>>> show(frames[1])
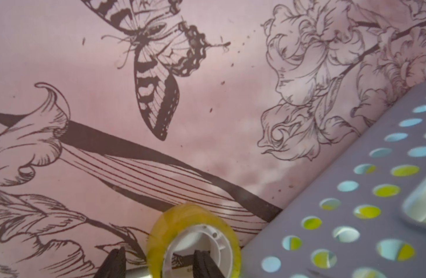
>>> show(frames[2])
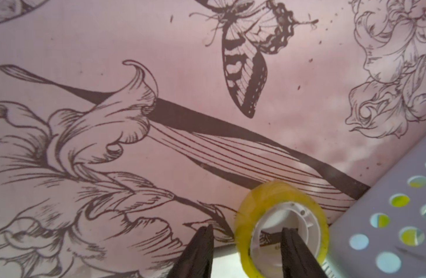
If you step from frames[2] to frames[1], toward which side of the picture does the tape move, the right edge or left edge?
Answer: left edge
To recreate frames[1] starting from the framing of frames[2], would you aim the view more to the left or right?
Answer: right
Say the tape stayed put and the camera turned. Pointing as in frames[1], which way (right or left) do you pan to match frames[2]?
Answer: left
